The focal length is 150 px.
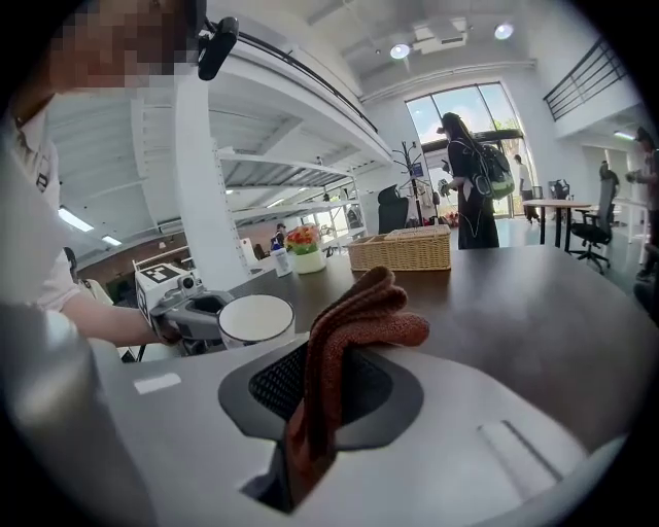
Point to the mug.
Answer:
[255,320]

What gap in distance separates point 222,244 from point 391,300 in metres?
0.952

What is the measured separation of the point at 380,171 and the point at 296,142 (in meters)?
3.414

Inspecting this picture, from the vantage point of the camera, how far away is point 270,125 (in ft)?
6.508

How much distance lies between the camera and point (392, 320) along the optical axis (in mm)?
81

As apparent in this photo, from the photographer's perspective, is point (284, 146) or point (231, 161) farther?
point (284, 146)

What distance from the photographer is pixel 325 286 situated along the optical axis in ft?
1.508

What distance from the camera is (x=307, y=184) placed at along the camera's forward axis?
2.353 meters

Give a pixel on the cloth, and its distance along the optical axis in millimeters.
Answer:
[355, 324], 82 millimeters

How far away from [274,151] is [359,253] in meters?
3.224

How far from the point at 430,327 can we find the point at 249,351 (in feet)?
0.799

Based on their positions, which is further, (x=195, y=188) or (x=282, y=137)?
(x=282, y=137)

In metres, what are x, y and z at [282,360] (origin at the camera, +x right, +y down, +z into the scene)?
(-0.024, 0.054, 0.071)

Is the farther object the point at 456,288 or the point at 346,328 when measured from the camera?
the point at 456,288

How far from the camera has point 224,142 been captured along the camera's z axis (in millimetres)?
1974

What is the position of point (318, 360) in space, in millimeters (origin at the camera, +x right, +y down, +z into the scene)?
(-6, 62, 84)

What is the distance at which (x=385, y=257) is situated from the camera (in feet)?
1.468

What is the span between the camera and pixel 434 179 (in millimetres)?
4294

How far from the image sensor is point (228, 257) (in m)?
0.805
